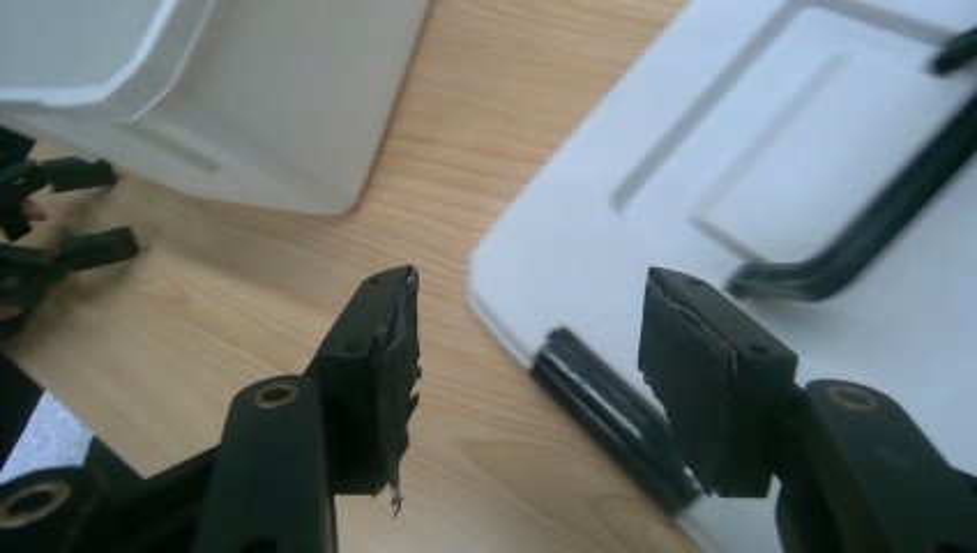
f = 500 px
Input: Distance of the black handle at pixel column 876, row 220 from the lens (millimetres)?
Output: about 118 millimetres
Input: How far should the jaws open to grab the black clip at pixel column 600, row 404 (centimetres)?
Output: about 2.0 centimetres
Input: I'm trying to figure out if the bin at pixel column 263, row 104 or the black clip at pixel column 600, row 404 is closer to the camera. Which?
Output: the black clip
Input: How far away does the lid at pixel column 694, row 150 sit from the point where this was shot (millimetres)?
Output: about 185 millimetres
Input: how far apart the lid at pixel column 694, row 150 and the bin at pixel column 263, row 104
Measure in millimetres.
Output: about 173 millimetres
